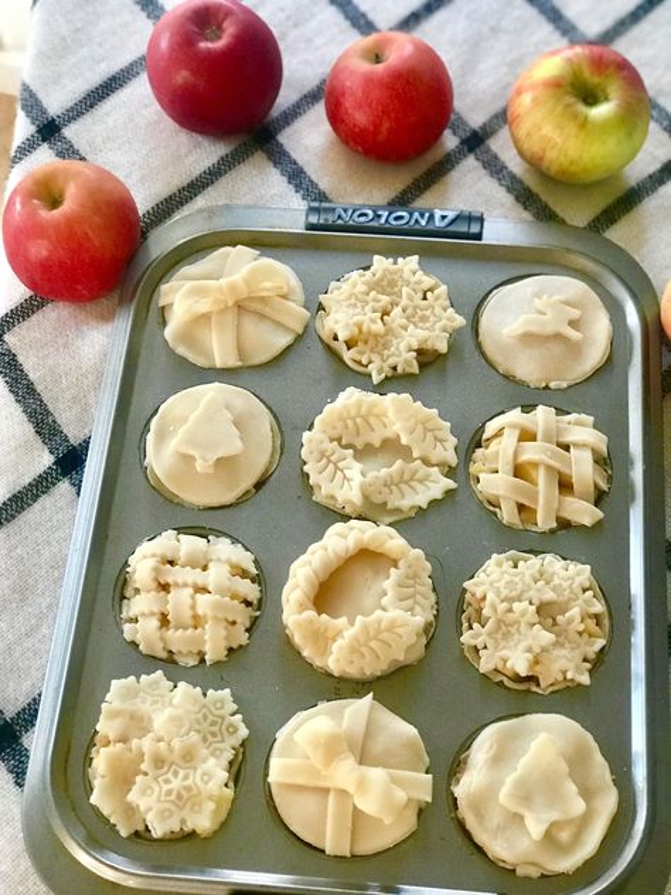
**Need to know the nearer one: the pink-red apple seen at (x=579, y=112) or the leaf-shaped dough cutout seen at (x=374, y=643).**
Pretty sure it's the leaf-shaped dough cutout.

**What's the depth of the mini pie seen at (x=535, y=793) in this frame?**
Its depth is about 0.755 m.

**What's the distance to the woven lattice strips seen at (x=541, y=469) from the camera position?**
Estimated at 0.816 m.

**Depth reading at the point at (x=272, y=288)?**
Depth: 0.862 m.

**How far is the point at (x=0, y=758) from me, looking through this camera?**
The point at (x=0, y=758) sits about 0.812 m away.

**Depth reading at the point at (x=535, y=470)?**
Close to 0.821 m.

**How far away from the viewer does the point at (x=406, y=130) sit?**
The point at (x=406, y=130) sits about 0.913 m away.

